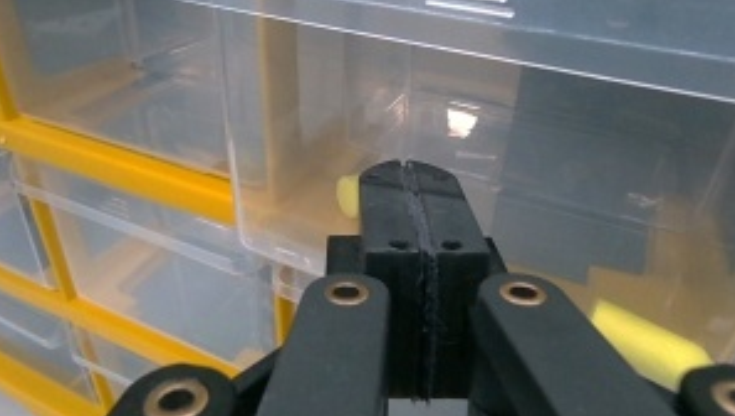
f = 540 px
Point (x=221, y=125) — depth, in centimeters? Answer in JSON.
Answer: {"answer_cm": 16.2}
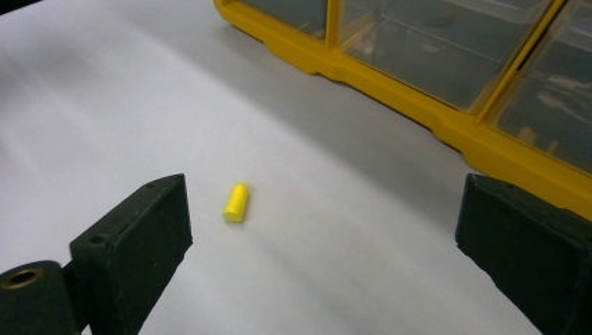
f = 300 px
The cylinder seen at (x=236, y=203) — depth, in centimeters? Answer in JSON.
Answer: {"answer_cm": 18.4}
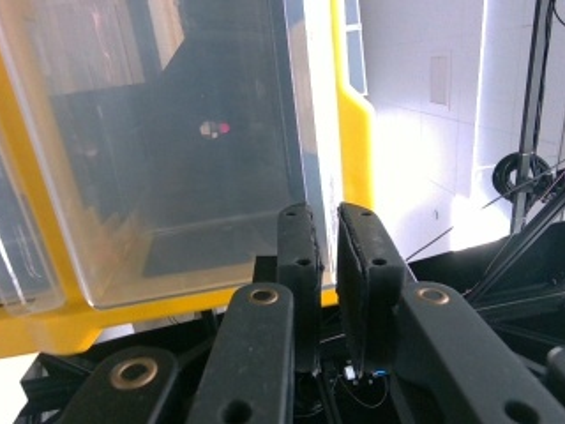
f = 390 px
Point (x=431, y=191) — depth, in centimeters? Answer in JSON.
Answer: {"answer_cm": 262.2}
